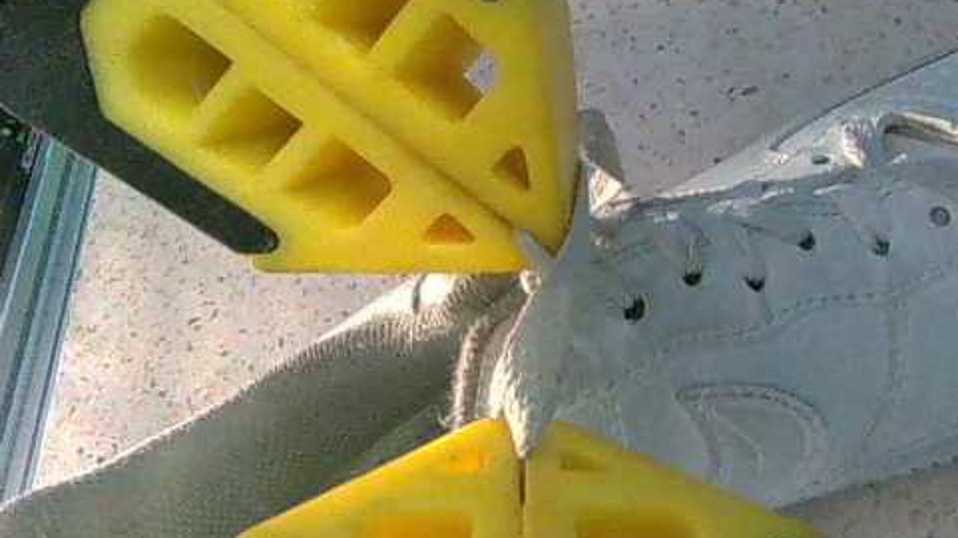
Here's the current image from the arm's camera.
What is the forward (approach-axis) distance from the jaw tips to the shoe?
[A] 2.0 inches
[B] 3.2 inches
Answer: A
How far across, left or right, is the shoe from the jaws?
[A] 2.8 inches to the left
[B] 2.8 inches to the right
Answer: B
